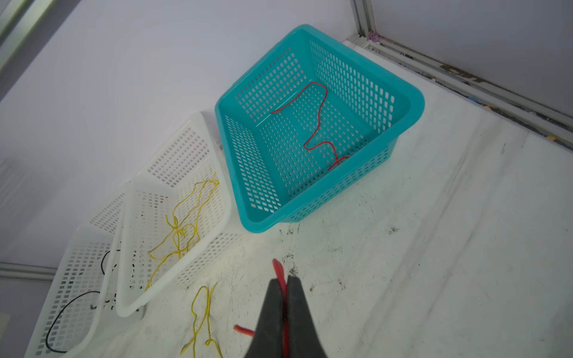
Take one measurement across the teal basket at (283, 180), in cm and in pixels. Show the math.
Physical size: about 26.2 cm
Opposite edges: (234, 192), (373, 62)
Apparent size = sqrt((373 - 234)^2 + (192 - 62)^2) = 190 px
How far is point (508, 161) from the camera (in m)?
0.240
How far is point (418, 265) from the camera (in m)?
0.241
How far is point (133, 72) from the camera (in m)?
0.411
